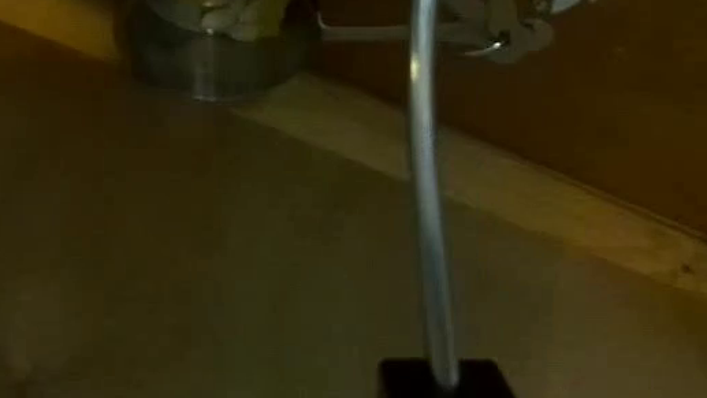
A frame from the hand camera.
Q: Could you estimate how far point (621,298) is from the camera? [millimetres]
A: The camera is 580 millimetres from point (621,298).
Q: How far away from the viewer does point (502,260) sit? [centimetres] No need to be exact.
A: Roughly 55 centimetres from the viewpoint.
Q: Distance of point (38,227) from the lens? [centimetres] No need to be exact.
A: 41 centimetres, roughly.
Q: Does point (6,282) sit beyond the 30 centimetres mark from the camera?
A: Yes.
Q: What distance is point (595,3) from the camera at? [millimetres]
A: Its depth is about 488 millimetres.
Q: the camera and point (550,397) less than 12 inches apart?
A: No.
